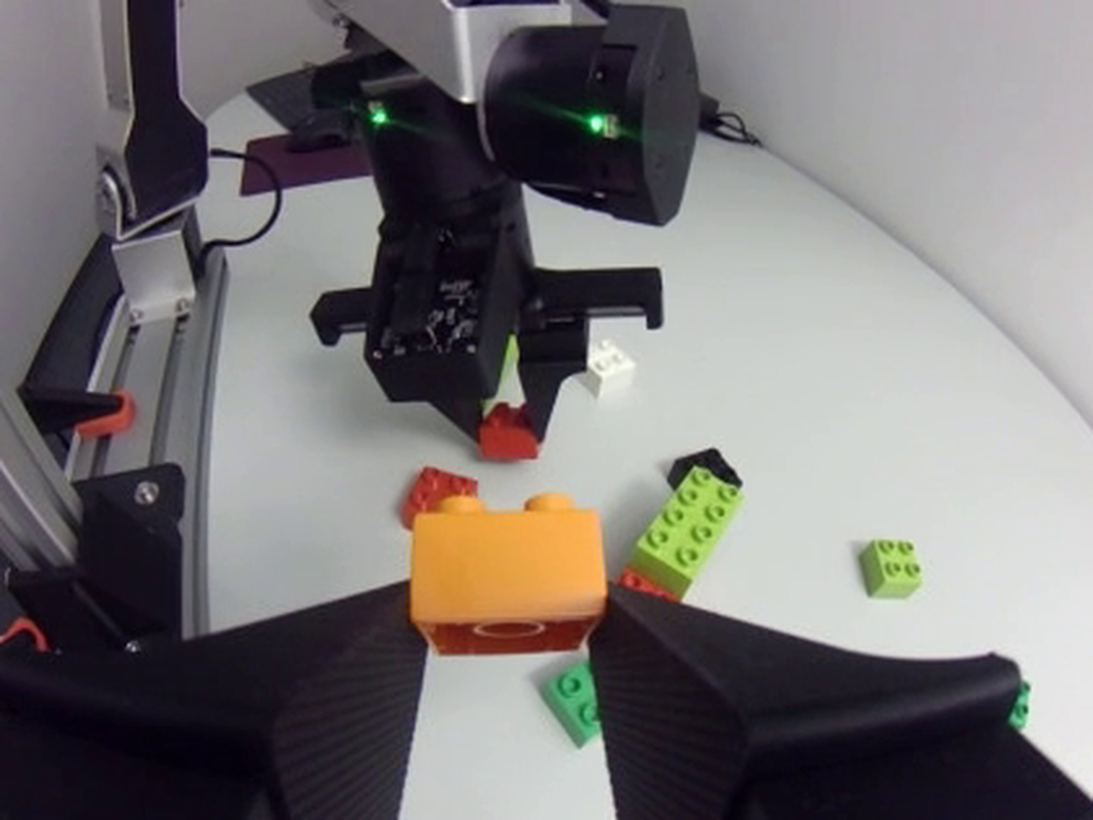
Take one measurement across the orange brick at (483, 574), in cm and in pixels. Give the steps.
Real size ≈ 3.3 cm
Endpoints: (411, 574), (606, 574)
Size in the image = 606 - 411 = 195 px
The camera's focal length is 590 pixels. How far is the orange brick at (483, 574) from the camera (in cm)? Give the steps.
Distance from the camera = focal length × real size / size in the image = 590 × 3.3 / 195 = 10.0 cm
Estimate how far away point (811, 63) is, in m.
0.769
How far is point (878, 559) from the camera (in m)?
0.296
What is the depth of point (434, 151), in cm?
18.0
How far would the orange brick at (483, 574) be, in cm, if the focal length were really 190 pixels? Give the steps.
Distance from the camera = focal length × real size / size in the image = 190 × 3.3 / 195 = 3.2 cm
